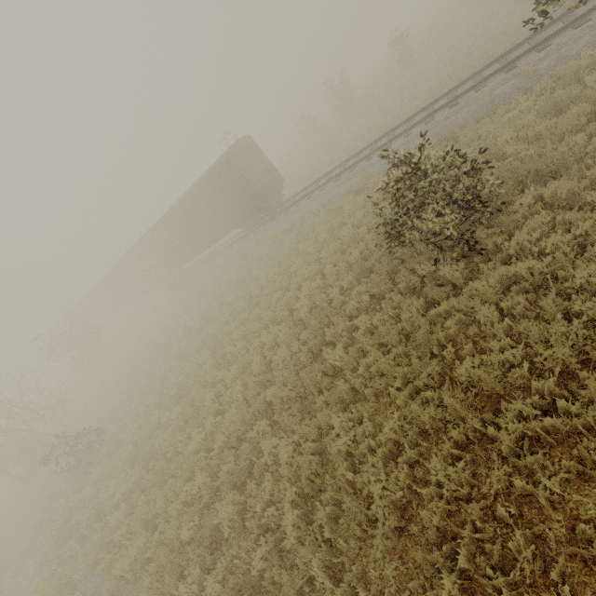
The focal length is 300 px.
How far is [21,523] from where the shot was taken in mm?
14297

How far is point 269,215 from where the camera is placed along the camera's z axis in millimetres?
19938

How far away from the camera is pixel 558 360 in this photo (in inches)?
175

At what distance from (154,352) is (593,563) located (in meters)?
19.7

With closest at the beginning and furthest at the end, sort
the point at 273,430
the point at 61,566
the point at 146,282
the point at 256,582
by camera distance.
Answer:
the point at 256,582, the point at 273,430, the point at 61,566, the point at 146,282

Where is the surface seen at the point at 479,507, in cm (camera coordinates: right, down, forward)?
(250, 290, 412)

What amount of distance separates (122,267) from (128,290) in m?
3.69

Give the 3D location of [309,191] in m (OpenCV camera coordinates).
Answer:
(0.71, -6.54, 18.27)

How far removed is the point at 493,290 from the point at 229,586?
705cm

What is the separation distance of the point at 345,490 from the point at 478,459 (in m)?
2.20

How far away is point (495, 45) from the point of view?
15148 mm

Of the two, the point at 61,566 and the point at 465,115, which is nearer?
the point at 61,566

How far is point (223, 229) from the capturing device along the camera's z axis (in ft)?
70.0

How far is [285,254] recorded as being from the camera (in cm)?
1462

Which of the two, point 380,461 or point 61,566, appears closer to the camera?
point 380,461

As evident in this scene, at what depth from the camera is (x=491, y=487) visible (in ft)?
13.2

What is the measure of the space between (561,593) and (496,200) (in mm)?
7424

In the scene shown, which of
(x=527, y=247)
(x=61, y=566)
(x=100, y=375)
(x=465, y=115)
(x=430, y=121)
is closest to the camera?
(x=527, y=247)

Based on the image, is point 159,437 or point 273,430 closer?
point 273,430

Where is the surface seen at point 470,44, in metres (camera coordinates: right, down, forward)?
(10.89, -15.99, 18.78)

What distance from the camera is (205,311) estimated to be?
18.0 metres

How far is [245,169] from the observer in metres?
18.0
